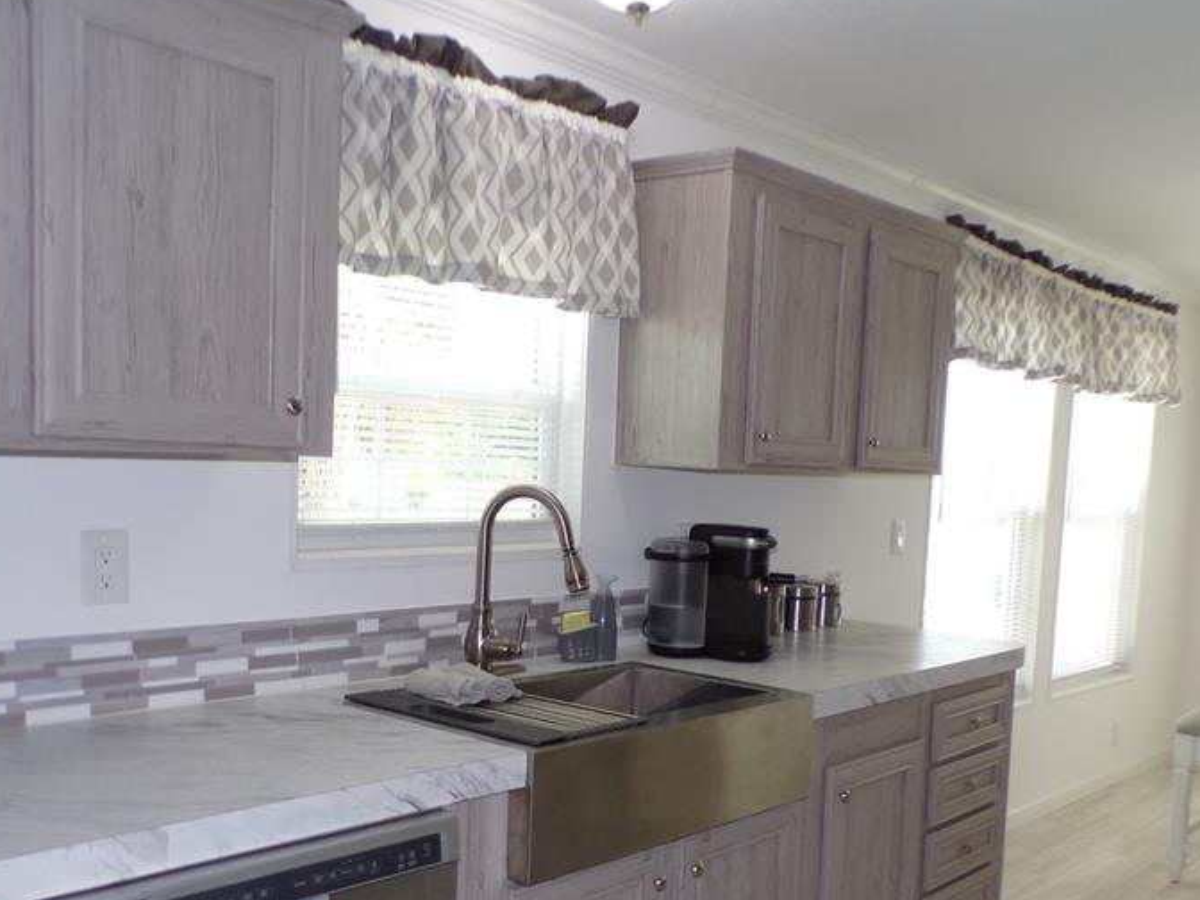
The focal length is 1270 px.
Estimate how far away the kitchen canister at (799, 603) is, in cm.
352.7
